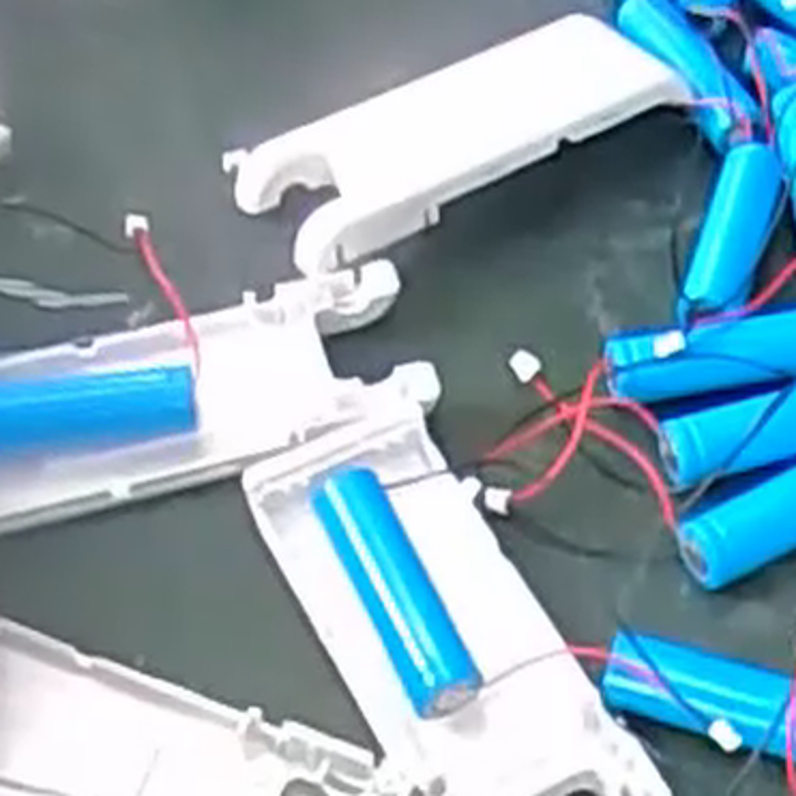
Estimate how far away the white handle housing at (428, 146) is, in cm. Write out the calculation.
Edges: (248, 214), (648, 51)
Physical size ≈ 10.1 cm
Size in pixels = √((648 − 248)² + (214 − 51)²) = 432 px
Focal length ≈ 1660 px
Distance = focal length × physical size / size in pixels = 1660 × 10.1 / 432 = 38.8 cm
